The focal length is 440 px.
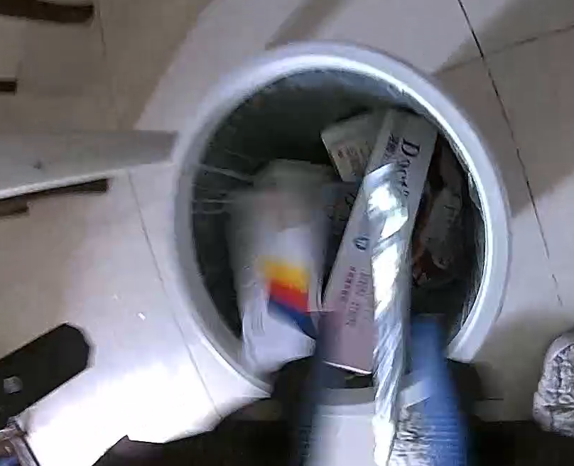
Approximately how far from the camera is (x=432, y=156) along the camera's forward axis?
0.34 meters

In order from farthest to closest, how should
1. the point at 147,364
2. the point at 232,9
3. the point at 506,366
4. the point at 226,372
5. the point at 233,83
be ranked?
the point at 147,364 > the point at 226,372 > the point at 232,9 > the point at 506,366 > the point at 233,83

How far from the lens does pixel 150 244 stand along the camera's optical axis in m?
0.73

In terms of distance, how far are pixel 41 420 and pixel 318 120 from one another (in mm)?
1471

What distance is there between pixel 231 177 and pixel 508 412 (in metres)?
0.44

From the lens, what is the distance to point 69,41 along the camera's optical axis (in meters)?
0.79

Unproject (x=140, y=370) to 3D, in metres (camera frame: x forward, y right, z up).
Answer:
(0.832, -0.309, -0.276)

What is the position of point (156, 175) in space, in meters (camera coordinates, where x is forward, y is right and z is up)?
(0.698, -0.218, 0.091)

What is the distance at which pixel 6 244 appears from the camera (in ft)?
3.55

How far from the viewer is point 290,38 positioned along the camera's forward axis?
53.6 cm

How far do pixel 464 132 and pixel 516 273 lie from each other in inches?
12.23

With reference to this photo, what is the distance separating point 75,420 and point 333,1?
121.5 cm

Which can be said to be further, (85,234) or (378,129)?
(85,234)

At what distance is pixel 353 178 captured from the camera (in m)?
0.38

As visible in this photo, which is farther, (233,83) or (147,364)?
(147,364)

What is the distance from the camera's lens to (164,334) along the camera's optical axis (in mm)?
765

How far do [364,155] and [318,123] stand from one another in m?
0.05

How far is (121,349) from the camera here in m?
0.85

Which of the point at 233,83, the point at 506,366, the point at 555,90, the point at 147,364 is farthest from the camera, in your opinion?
the point at 147,364

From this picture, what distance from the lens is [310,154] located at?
40.7cm

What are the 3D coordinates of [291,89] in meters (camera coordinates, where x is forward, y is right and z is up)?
(0.296, 0.001, 0.100)

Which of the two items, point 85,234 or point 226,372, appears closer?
point 226,372

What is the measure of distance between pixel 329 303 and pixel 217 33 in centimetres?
47.6
